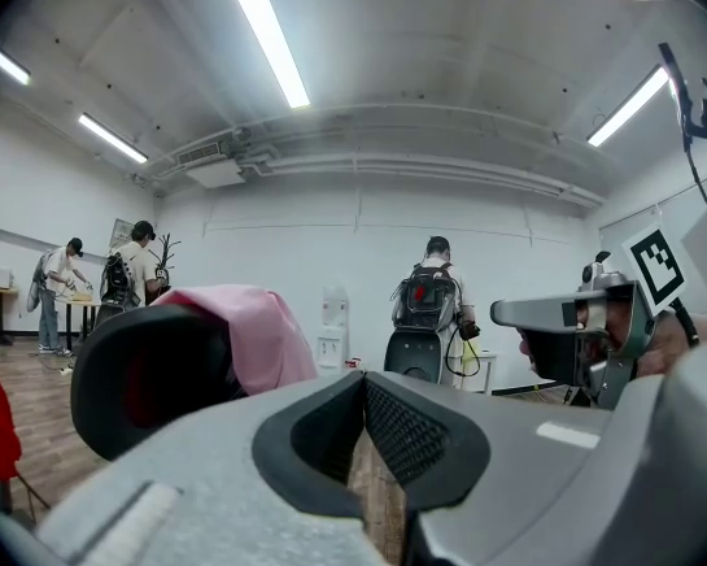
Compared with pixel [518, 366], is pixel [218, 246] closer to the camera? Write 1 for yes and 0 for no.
0
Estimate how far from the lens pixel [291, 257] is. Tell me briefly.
The camera depth at pixel [291, 257] is 273 cm.
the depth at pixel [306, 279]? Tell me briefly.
Along the camera's viewing axis, pixel [306, 279] is 265 cm out.
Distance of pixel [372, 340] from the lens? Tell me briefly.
Pixel [372, 340] sits 241 cm from the camera.
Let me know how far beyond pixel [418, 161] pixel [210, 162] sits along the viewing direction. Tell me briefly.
The extra depth of pixel [210, 162] over pixel [418, 161] is 31 cm.
